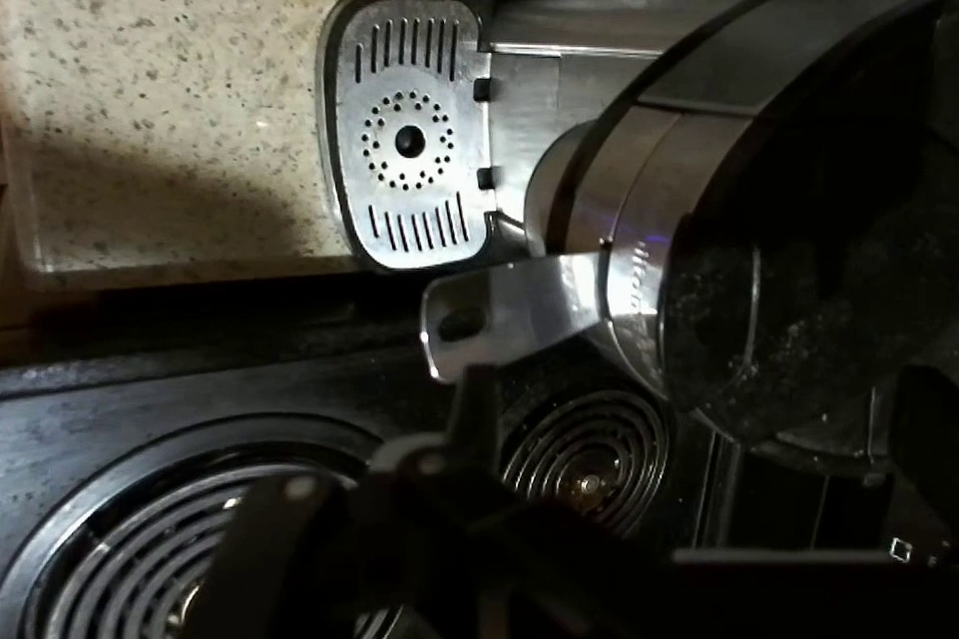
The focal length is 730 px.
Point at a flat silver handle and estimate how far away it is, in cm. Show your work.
Location: (535, 309)
Edge pixels: (500, 264), (530, 355)
Apparent size = √((530 − 500)² + (355 − 264)²) = 96 px
Real size ≈ 2.5 cm
Distance from the camera = focal length × real size ÷ apparent size = 730 × 2.5 ÷ 96 = 19.0 cm
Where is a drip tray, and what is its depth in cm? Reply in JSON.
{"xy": [410, 187], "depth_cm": 44.3}
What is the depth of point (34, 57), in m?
0.34
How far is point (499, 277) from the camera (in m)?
0.18
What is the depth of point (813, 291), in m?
0.20
